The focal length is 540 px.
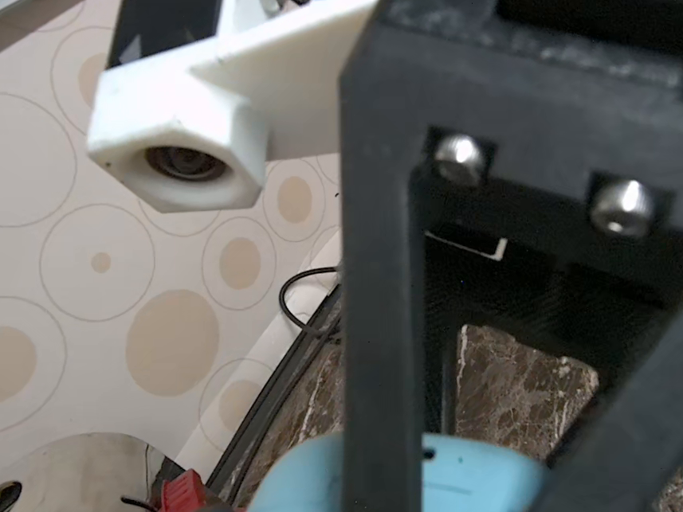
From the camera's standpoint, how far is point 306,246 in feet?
2.43

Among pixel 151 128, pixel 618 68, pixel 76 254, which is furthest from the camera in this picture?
pixel 76 254

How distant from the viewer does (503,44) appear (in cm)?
6.7

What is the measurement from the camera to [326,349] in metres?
0.62

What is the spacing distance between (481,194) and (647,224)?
0.85 inches

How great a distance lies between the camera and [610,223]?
0.203 feet

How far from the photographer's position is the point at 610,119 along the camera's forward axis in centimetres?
6.0

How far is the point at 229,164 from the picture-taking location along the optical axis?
12.7 centimetres

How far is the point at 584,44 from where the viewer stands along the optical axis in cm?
6.4

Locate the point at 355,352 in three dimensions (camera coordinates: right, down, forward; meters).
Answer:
(0.002, 0.012, 0.070)

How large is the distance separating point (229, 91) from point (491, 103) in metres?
0.07

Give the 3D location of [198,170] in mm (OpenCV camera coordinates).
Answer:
(-33, -20, 136)

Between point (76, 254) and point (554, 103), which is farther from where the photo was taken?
point (76, 254)

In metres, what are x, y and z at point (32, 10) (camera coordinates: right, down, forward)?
(-0.265, -0.203, 0.508)

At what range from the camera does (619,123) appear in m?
0.06

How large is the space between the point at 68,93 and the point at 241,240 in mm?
227

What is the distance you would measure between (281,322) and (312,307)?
0.04 m

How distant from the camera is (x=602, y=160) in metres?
0.06

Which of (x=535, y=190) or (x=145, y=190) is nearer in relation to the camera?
(x=535, y=190)

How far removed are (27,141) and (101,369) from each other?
0.21 meters

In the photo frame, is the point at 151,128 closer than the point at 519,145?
No

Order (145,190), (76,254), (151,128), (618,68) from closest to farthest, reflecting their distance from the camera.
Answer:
(618,68) < (151,128) < (145,190) < (76,254)
